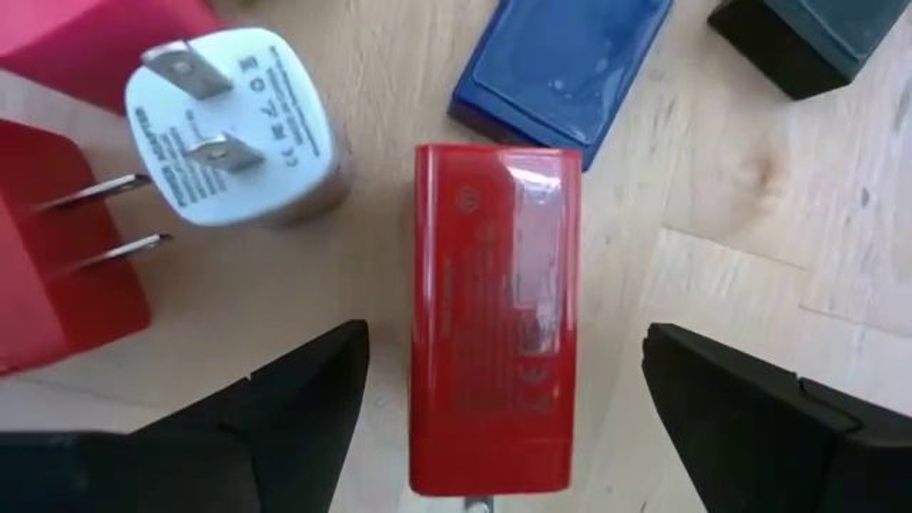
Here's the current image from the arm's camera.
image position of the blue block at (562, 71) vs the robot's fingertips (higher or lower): higher
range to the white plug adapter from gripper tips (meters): 0.070
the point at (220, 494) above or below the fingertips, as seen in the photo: below
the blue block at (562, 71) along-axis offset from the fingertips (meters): 0.011
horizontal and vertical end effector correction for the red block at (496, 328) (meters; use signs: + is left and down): 0.004, -0.017
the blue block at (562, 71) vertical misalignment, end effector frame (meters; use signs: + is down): -0.059
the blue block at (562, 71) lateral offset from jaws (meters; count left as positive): -0.012
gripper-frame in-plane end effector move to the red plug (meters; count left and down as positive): 0.086, -0.026
